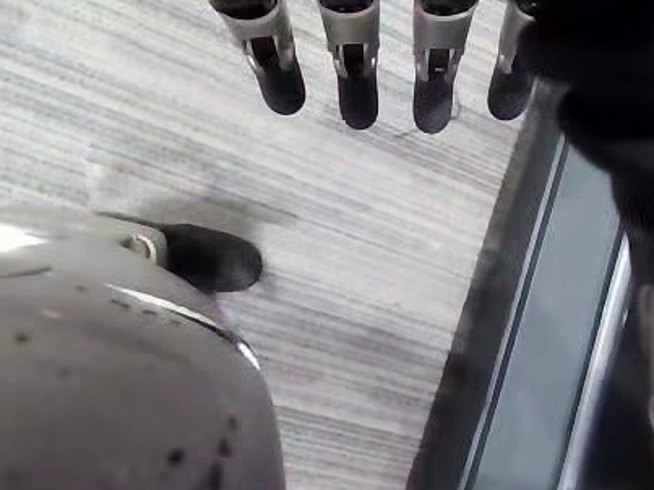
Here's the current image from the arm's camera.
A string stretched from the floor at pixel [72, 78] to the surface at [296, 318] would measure 0.299 m.
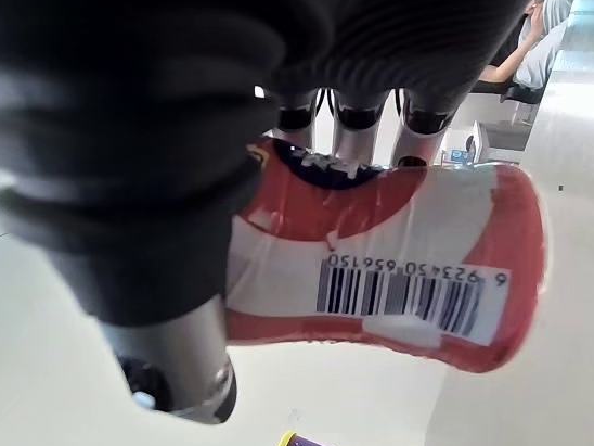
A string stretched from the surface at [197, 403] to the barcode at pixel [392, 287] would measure 0.059 m.
